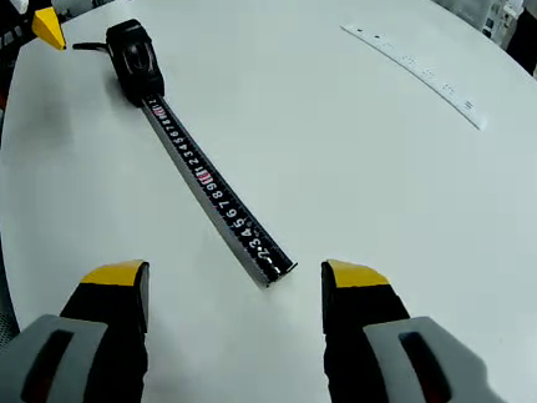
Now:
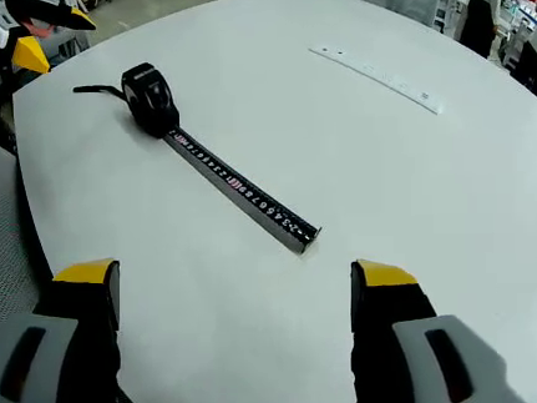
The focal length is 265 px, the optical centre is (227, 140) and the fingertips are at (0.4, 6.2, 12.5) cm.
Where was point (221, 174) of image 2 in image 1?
[191, 161]
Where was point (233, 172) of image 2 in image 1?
[206, 162]
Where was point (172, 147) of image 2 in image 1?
[148, 119]
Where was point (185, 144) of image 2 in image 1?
[161, 117]
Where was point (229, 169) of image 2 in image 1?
[203, 156]
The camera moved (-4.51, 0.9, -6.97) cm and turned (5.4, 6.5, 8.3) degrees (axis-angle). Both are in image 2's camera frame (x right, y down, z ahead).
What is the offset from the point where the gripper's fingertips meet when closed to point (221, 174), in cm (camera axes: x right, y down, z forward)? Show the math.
In image 1: (191, 161)
Lens distortion: small
Corrected for the turn = (191, 161) rotated by (-5.4, -6.5, -8.3) degrees = (165, 194)
Disparity in x = 165 − 221 = -56 px
Pixels from centre = 165 − 227 = -62 px
Depth = (focal length × move right − pixels from centre × move ahead) ÷ disparity = (265 × (-4.51) − (-62) × (-6.97)) ÷ (-56) = (-1195.15 − 432.14) ÷ (-56) = -1627.29 ÷ (-56) = 29.1 cm
Right of the camera = (x − centre x) × depth ÷ focal length = (221 − 227) × 29.1 ÷ 265 = -0.7 cm
Down from the camera = (y − centre y) × depth ÷ focal length = (174 − 140) × 29.1 ÷ 265 = 3.7 cm
Offset = (right, down, depth) − fingertips = (-0.7, 3.7, 29.1) − (0.4, 6.2, 12.5) = (-1.1, -2.5, 16.6) cm
Between the fingers? no
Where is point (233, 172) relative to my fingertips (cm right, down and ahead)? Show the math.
In image 1: (206, 162)
Lens distortion: small
Corrected for the turn = (206, 162) rotated by (-5.4, -6.5, -8.3) degrees = (180, 193)
Disparity in x = 180 − 233 = -53 px
Pixels from centre = 180 − 227 = -47 px
Depth = (focal length × move right − pixels from centre × move ahead) ÷ disparity = (265 × (-4.51) − (-47) × (-6.97)) ÷ (-53) = (-1195.15 − 327.59) ÷ (-53) = -1522.74 ÷ (-53) = 28.7 cm
Right of the camera = (x − centre x) × depth ÷ focal length = (233 − 227) × 28.7 ÷ 265 = 0.6 cm
Down from the camera = (y − centre y) × depth ÷ focal length = (172 − 140) × 28.7 ÷ 265 = 3.5 cm
Offset = (right, down, depth) − fingertips = (0.6, 3.5, 28.7) − (0.4, 6.2, 12.5) = (0.2, -2.7, 16.2) cm
Between the fingers? no
